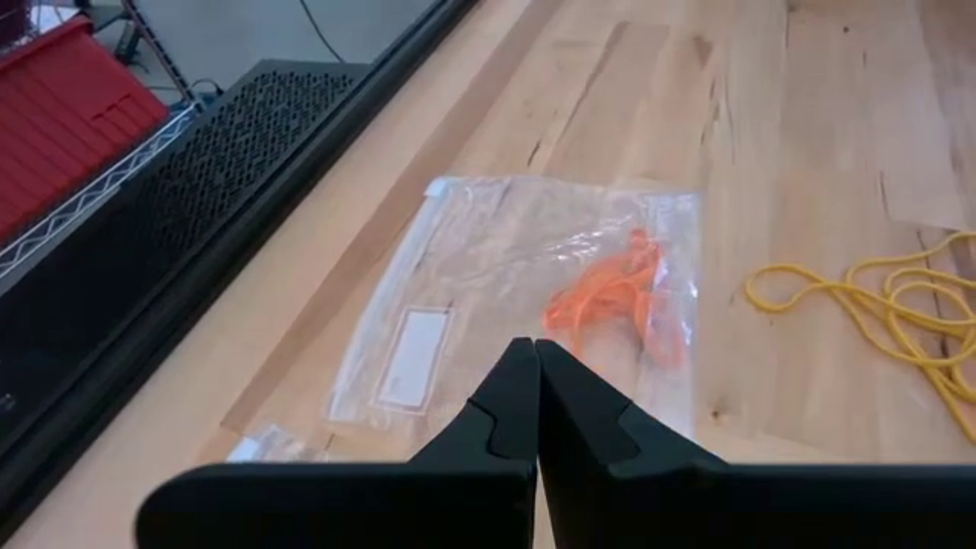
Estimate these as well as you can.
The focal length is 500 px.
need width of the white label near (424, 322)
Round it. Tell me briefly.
My estimate is 2 cm.
